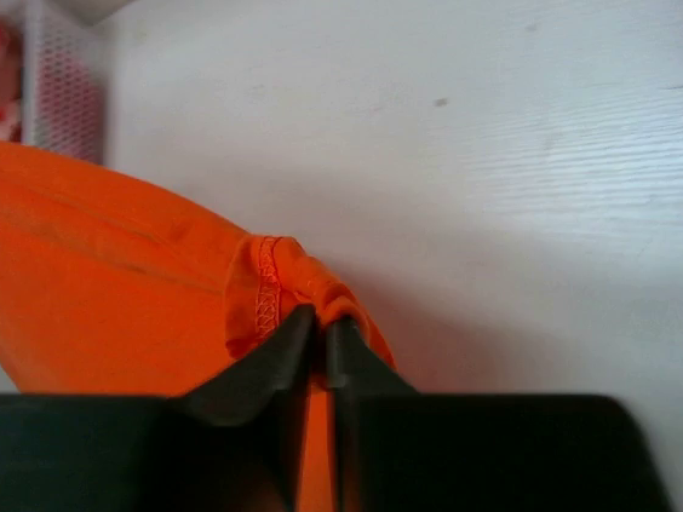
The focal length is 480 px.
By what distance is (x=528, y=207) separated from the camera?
29.7 centimetres

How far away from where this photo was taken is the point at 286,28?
0.433 metres

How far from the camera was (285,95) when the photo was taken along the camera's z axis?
1.417 ft

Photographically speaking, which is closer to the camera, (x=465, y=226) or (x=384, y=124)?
(x=465, y=226)

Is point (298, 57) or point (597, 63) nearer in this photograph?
point (597, 63)

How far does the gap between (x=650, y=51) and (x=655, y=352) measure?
6.45 inches

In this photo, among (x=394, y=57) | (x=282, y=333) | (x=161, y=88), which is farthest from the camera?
(x=161, y=88)

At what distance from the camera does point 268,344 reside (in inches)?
4.36

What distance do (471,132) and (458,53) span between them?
5.7 centimetres

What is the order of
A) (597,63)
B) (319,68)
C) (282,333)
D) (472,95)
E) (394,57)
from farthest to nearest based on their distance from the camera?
1. (319,68)
2. (394,57)
3. (472,95)
4. (597,63)
5. (282,333)

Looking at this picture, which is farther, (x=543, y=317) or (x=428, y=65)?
(x=428, y=65)

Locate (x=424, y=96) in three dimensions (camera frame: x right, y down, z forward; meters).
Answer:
(0.060, -0.115, 0.345)

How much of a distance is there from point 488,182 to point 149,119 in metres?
0.438

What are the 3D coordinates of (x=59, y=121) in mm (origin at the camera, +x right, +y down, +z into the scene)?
(-383, -183, 643)

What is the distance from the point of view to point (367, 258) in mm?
372

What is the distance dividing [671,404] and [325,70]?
340 mm

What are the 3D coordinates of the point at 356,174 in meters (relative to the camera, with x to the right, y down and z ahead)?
(0.012, -0.065, 0.381)

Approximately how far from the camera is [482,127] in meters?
0.317

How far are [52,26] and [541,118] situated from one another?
64.5 centimetres

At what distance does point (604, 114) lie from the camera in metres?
0.272

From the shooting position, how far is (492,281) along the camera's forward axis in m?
0.310

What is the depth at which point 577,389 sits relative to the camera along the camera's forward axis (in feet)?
0.908

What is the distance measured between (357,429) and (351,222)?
342 mm
